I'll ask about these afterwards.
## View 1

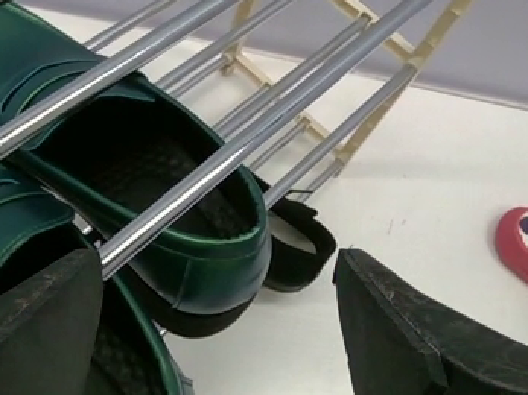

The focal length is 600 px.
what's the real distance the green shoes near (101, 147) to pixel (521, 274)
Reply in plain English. It comes to 20.2 in.
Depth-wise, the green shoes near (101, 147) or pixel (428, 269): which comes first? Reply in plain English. The green shoes near (101, 147).
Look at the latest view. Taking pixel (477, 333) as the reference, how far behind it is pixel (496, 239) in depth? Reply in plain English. About 23.0 in further away.
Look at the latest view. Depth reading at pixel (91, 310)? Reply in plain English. Depth: 5.5 in.
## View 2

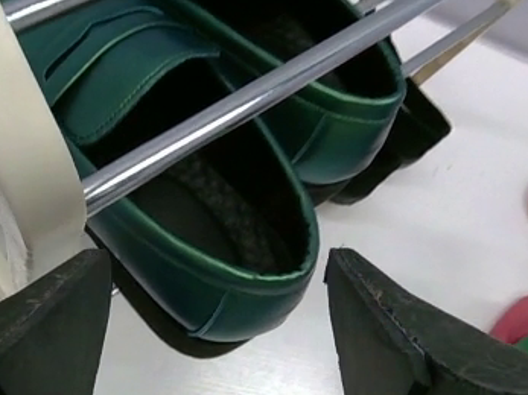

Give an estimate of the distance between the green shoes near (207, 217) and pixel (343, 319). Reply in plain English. That's roughly 6.9 in.
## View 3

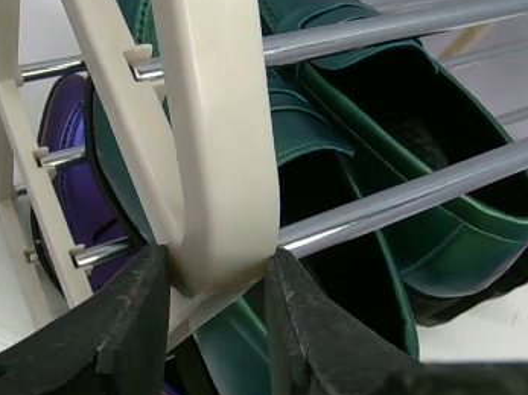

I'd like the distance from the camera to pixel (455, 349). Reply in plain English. Close to 22.6 in.
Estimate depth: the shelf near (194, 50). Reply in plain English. Estimated at 4.2 in.
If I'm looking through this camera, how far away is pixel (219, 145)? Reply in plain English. The depth is 4.5 in.
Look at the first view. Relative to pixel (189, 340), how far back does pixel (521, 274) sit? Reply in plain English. Approximately 4.7 in.
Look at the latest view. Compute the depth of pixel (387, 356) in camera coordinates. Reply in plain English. 3.2 in.
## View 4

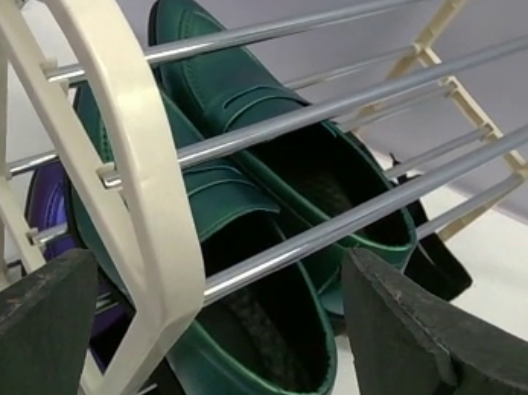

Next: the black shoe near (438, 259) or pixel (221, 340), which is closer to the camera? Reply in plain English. Pixel (221, 340), by the look of it.
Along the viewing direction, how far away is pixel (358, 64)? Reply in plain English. Pixel (358, 64) sits about 23.8 in away.
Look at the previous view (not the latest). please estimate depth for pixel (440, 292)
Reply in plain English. Its depth is about 11.2 in.
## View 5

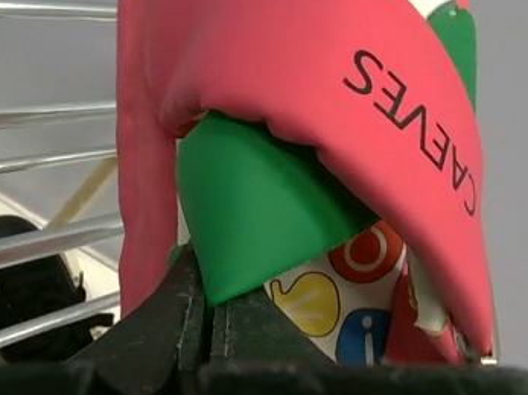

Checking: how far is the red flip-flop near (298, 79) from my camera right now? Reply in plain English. 4.3 in or so.
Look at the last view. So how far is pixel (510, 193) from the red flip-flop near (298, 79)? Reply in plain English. It's about 15.7 in.
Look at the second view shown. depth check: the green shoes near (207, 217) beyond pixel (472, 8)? nope
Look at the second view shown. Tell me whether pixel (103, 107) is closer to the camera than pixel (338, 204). yep
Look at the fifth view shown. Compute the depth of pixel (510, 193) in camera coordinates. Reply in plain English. Estimated at 18.2 in.
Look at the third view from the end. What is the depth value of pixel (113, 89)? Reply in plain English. Pixel (113, 89) sits about 5.7 in away.
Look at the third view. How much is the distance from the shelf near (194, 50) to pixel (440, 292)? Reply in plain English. It's about 8.4 in.
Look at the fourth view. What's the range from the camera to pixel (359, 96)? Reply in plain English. The camera is 12.8 in from pixel (359, 96).
